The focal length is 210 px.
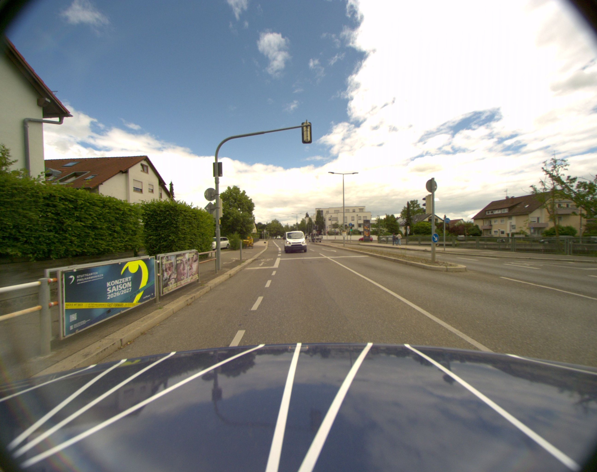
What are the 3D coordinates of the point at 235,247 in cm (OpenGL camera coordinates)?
(-667, -98, -2197)

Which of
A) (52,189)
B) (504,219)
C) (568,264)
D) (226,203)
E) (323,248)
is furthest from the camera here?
(504,219)

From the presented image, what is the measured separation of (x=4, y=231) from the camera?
387 cm

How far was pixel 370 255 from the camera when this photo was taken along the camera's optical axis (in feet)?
48.1

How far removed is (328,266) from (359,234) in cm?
6267

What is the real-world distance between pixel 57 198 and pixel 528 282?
13361 mm

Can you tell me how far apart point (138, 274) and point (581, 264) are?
19.3 meters

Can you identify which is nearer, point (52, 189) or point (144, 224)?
point (52, 189)

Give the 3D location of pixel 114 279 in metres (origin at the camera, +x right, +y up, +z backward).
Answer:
(-3.19, -0.70, -3.61)

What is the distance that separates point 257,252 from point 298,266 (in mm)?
10482

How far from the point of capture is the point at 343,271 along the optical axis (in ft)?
30.9

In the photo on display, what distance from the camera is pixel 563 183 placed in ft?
42.9

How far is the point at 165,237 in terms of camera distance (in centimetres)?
903

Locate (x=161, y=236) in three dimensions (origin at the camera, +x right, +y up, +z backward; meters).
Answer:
(-5.94, 0.09, -9.00)

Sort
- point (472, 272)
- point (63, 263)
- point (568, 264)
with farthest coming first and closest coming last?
point (568, 264) → point (472, 272) → point (63, 263)

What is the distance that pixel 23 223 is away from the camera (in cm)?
408

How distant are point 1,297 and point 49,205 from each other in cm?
198

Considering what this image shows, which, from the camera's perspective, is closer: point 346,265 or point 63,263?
point 63,263

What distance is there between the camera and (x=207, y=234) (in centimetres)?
1282

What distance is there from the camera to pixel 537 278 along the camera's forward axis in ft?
24.9

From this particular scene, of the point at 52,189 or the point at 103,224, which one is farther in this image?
the point at 103,224

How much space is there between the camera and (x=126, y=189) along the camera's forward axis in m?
23.7

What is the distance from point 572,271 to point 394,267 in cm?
732
